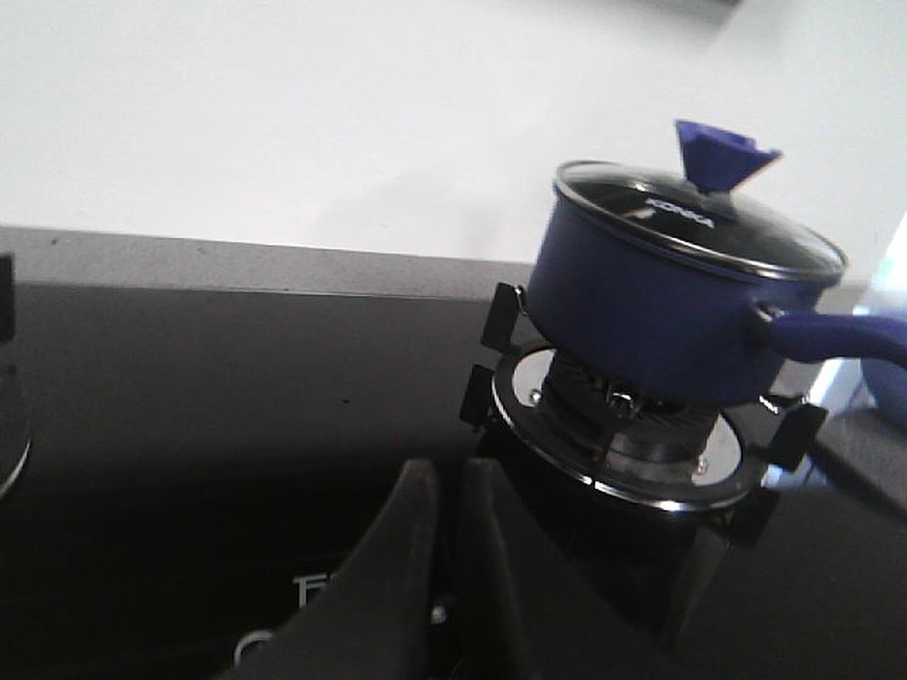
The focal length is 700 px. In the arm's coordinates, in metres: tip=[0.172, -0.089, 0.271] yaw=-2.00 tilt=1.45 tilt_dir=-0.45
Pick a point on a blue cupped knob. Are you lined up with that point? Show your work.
Blue cupped knob: pixel (719, 156)
Spot straight below the gripper: below the image
Error right in the image ≈ 0.141 m
Error up in the image ≈ 0.274 m
Image right, in the arm's axes = (cos(yaw), sin(yaw)) = (cos(-2.00), sin(-2.00)) = (-0.416, -0.909)
Image up, in the arm's axes = (-sin(yaw), cos(yaw)) = (0.909, -0.416)
Move = error right × image right + error up × image up = 0.141 × (-0.416, -0.909) + 0.274 × (0.909, -0.416) = (0.190, -0.242) m
Goal = tip + move = (0.172, -0.089) + (0.190, -0.242) = (0.362, -0.331) m
Length of the move = √(0.190² + (-0.242)²) = 0.308 m
Lined up (within 0.02 m)? 0.308 ≥ 0.02, so no
